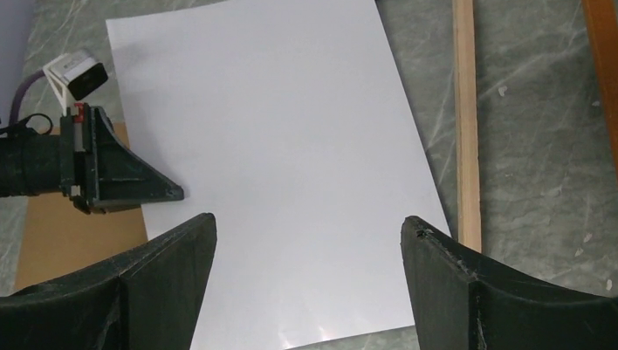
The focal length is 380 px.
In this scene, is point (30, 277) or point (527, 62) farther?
point (30, 277)

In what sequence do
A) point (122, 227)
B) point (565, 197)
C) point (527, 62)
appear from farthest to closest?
point (122, 227)
point (527, 62)
point (565, 197)

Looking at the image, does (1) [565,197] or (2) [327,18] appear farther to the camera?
(2) [327,18]

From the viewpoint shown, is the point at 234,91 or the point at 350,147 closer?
the point at 350,147

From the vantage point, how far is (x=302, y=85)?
0.44 meters

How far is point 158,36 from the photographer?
0.49 metres

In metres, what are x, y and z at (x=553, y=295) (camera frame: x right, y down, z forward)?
(0.044, 0.022, 0.066)

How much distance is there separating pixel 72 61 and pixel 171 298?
0.37 m

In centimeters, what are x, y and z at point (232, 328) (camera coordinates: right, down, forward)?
(-8.6, 17.3, 42.7)

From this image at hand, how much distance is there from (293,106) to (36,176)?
0.26 m

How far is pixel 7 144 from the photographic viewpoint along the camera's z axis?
35.0 cm

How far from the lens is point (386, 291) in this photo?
1.204 feet

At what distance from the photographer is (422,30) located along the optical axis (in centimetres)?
39.4

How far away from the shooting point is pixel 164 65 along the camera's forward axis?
0.48m

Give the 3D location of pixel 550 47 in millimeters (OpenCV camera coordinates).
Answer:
(225, -119, 342)

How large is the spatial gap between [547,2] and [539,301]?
0.39 m

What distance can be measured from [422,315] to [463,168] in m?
0.25

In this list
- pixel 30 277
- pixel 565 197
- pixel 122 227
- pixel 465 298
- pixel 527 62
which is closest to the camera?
pixel 465 298

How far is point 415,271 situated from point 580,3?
0.36 m

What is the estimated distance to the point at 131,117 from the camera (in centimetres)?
45.8

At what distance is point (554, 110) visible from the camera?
332 millimetres

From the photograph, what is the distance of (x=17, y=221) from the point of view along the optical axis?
2.023ft

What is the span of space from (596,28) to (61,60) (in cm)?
49.3
